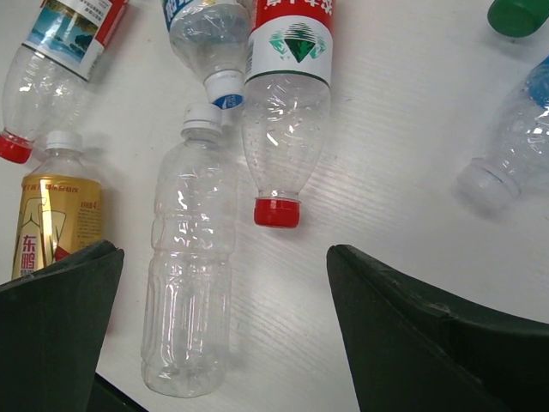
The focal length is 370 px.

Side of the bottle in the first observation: left.
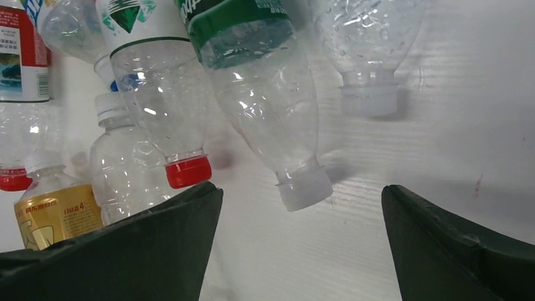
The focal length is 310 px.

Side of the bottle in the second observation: right.
